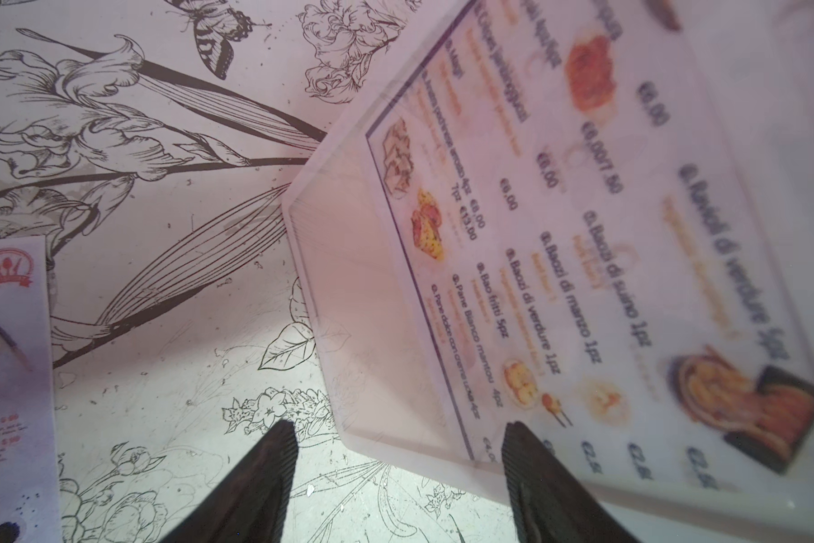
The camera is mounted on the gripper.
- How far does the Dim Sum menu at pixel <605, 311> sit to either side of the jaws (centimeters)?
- right: 5.1 cm
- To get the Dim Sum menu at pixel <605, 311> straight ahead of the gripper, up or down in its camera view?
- up
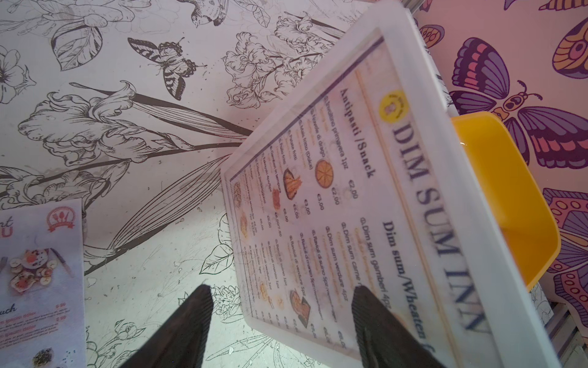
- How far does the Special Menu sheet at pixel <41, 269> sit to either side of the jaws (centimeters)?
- left: 21.6 cm
